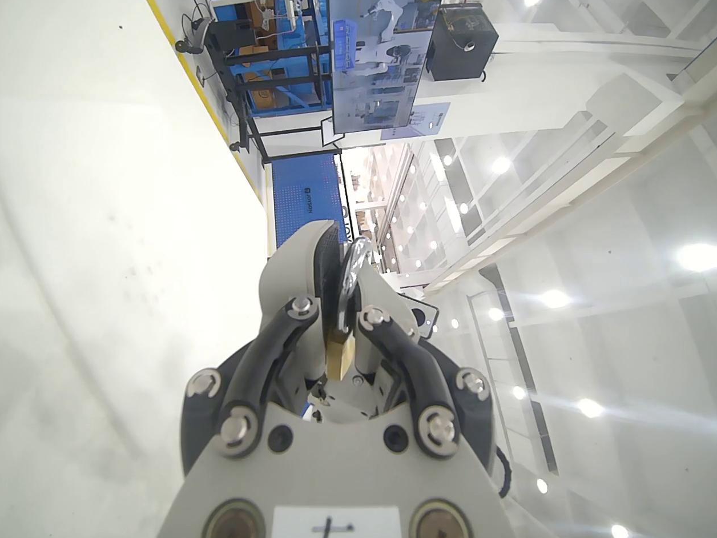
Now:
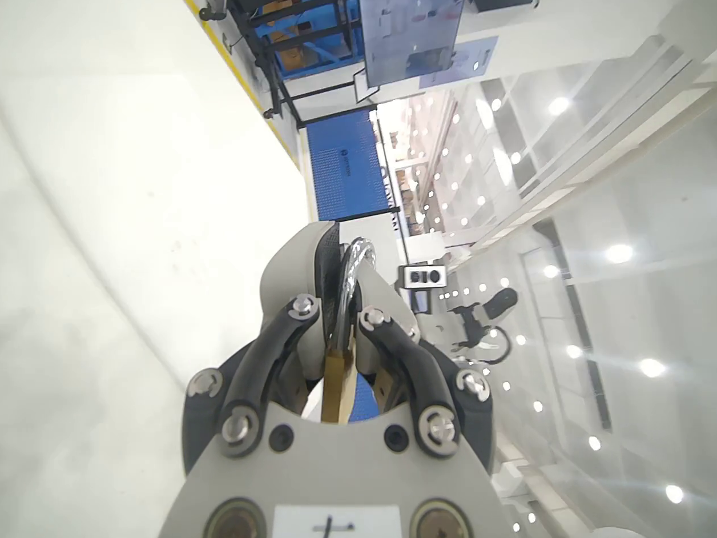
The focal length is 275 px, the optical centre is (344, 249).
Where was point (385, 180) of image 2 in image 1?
[345, 219]
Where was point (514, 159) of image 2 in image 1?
[462, 209]
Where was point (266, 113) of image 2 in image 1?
[232, 146]
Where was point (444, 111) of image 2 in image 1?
[402, 161]
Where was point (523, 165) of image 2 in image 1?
[470, 216]
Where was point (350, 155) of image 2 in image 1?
[313, 193]
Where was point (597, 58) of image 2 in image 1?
[534, 128]
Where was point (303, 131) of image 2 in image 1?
[269, 166]
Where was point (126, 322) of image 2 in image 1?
[64, 348]
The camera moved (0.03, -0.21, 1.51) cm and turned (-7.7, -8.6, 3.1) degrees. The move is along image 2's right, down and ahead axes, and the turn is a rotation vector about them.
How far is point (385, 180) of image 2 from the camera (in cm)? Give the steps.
Match in image 1: (345, 219)
Lens distortion: small
With the camera's turn undone = (345, 219) rotated by (7.7, 8.6, -3.1) degrees = (384, 179)
Shift in x = 384 - 385 = -1 px, too small to triangulate
Estimated depth: about 342.4 cm
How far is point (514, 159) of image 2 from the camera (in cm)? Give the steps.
Match in image 1: (462, 209)
Lens distortion: small
With the camera's turn undone = (462, 209) rotated by (7.7, 8.6, -3.1) degrees = (516, 157)
Shift in x = 516 - 514 = 2 px, too small to triangulate
Estimated depth: about 475.7 cm
